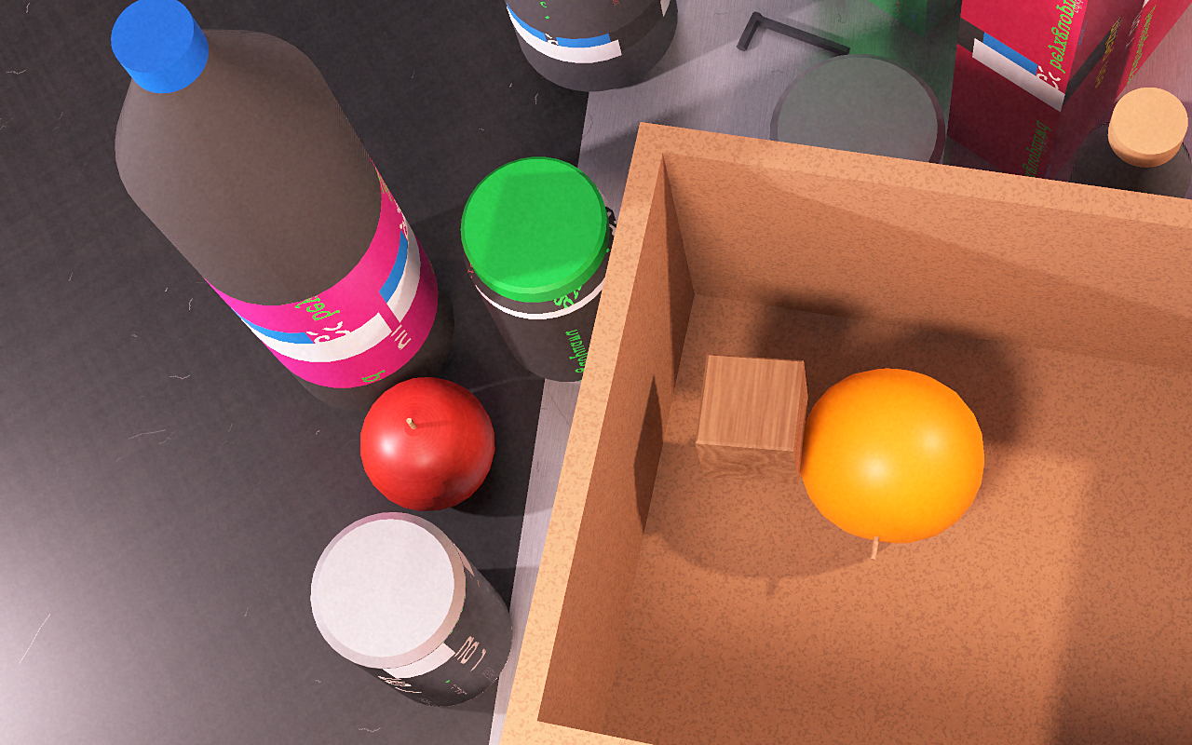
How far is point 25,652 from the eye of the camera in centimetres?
91.0

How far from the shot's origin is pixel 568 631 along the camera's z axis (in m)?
0.730

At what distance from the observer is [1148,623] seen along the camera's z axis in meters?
0.841

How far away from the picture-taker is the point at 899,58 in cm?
94.7

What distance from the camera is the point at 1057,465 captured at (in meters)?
0.869

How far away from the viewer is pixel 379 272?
31.67 inches

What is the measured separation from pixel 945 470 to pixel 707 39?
286 mm

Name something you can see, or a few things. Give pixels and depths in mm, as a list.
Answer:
- hex key [788, 32]: 955 mm
- jar [540, 260]: 802 mm

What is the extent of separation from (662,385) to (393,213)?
151 millimetres

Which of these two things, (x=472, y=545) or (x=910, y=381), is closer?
(x=910, y=381)

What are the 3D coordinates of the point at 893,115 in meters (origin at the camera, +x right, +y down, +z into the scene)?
(0.144, -0.125, 0.899)

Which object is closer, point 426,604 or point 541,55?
point 426,604

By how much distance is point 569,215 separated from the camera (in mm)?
807

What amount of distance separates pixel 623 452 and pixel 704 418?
0.039m

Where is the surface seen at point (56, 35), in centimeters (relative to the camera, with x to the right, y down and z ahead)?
(-29.6, -18.5, 101.8)

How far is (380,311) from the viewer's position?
2.717ft

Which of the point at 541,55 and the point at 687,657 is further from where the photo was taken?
the point at 541,55

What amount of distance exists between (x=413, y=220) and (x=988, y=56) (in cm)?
30.5
